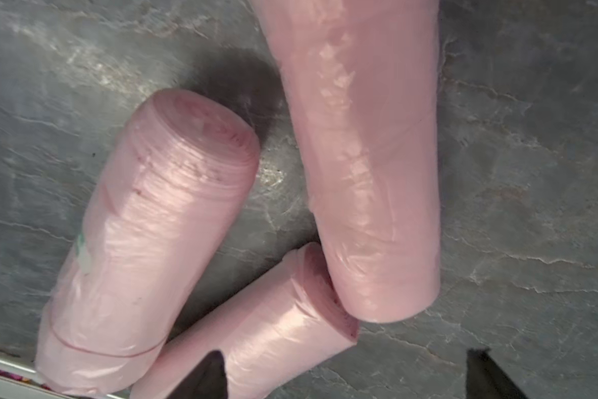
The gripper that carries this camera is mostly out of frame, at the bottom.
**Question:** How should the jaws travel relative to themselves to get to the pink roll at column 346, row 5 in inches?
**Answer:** 0.0 in to the right, 3.4 in up and 1.4 in forward

